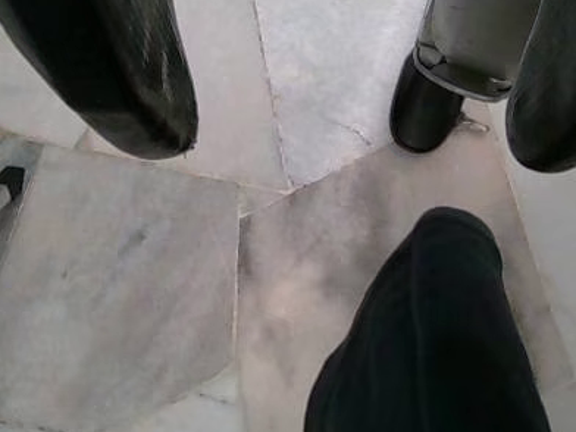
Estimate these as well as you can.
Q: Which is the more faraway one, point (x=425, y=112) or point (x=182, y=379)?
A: point (x=182, y=379)
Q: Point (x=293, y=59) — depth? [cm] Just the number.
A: 62.1
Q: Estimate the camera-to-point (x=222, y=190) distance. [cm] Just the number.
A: 63.7
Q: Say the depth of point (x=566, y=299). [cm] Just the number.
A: 57.7
